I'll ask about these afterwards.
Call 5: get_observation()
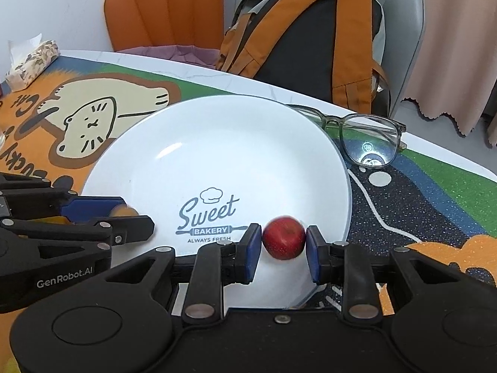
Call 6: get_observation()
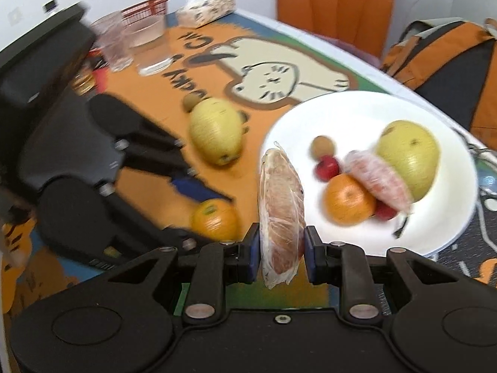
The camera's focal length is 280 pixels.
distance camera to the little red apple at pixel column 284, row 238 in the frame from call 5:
134 mm.
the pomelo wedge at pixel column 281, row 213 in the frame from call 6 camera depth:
135 mm.
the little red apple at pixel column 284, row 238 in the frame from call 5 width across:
23 mm.
